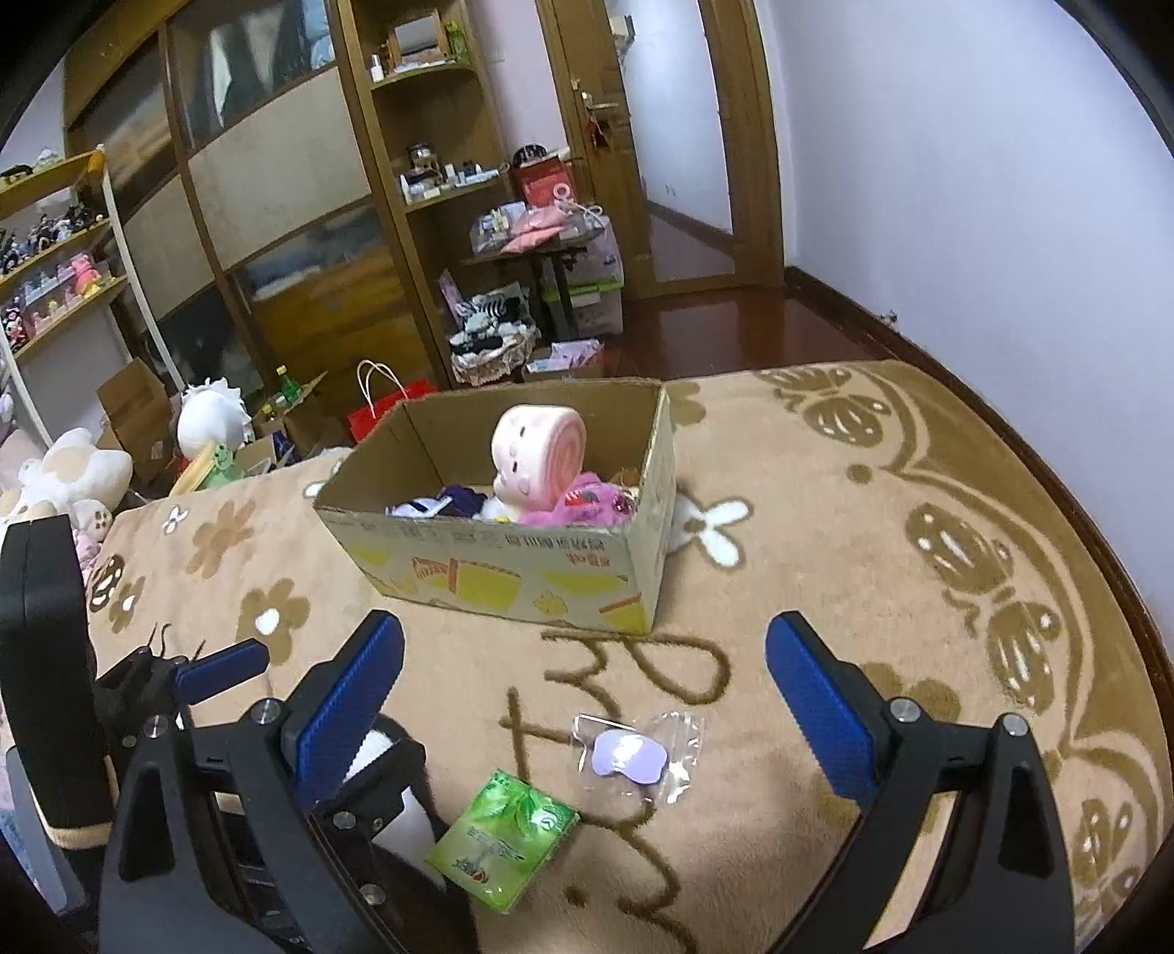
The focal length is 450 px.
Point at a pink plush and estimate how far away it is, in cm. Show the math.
Position in the image: (540, 445)
Edges: (492, 457), (582, 461)
Size in pixels = √((582 - 492)² + (461 - 457)²) = 90 px
True size ≈ 6.6 cm
Depth = focal length · true size / size in pixels = 450 · 6.6 / 90 = 33.0 cm
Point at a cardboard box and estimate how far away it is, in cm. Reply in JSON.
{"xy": [588, 577], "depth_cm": 25.6}
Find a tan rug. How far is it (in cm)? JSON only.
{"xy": [850, 494], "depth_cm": 32.9}
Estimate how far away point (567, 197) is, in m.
1.453
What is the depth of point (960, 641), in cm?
21.9
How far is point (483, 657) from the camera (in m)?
0.304
